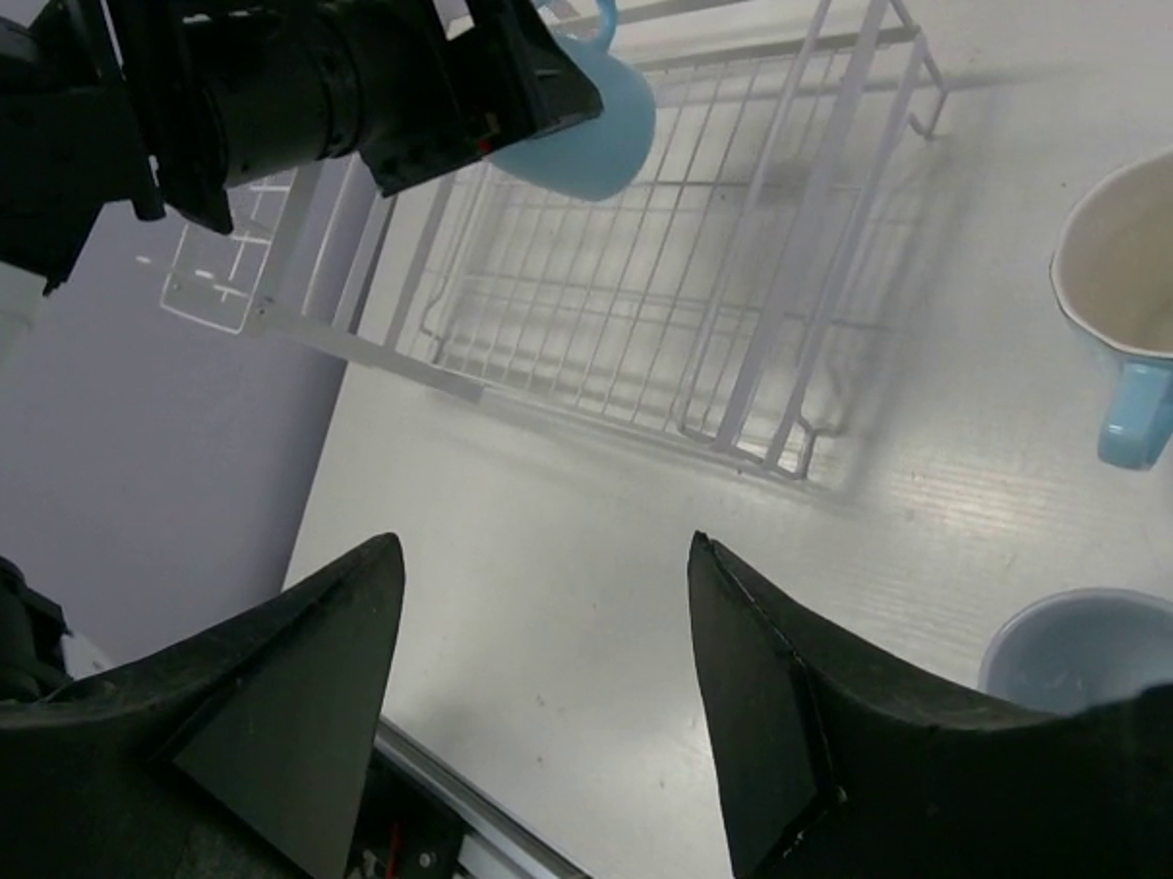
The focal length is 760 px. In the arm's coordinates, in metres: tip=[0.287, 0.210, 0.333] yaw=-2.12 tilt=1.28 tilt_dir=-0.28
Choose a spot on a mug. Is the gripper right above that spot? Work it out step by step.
Mug: at (1115, 250)
Spot straight below the gripper: (981, 641)
Offset right in the picture ≈ 0.092 m
Offset up in the picture ≈ 0.142 m
Picture right, in the arm's axes = (cos(yaw), sin(yaw)) = (cos(-2.12), sin(-2.12)) = (-0.522, -0.853)
Picture up, in the arm's axes = (-sin(yaw), cos(yaw)) = (0.853, -0.522)
Move = offset right · picture right + offset up · picture up = 0.092 · (-0.522, -0.853) + 0.142 · (0.853, -0.522) = (0.073, -0.153) m
Goal = tip + move = (0.287, 0.210) + (0.073, -0.153) = (0.360, 0.057) m
Distance to move = √(0.073² + (-0.153)²) = 0.170 m
Lined up (within 0.02 m)? 0.170 ≥ 0.02, so no
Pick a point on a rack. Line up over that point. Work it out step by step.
Rack: at (684, 314)
Spot straight below the gripper: (981, 641)
Offset right in the picture ≈ -0.162 m
Offset up in the picture ≈ 0.235 m
Picture right, in the arm's axes = (cos(yaw), sin(yaw)) = (cos(-2.12), sin(-2.12)) = (-0.522, -0.853)
Picture up, in the arm's axes = (-sin(yaw), cos(yaw)) = (0.853, -0.522)
Move = offset right · picture right + offset up · picture up = -0.162 · (-0.522, -0.853) + 0.235 · (0.853, -0.522) = (0.285, 0.016) m
Goal = tip + move = (0.287, 0.210) + (0.285, 0.016) = (0.572, 0.226) m
Distance to move = √(0.285² + 0.016²) = 0.285 m
Lined up to begin with (within 0.02 m)? 0.285 ≥ 0.02, so no
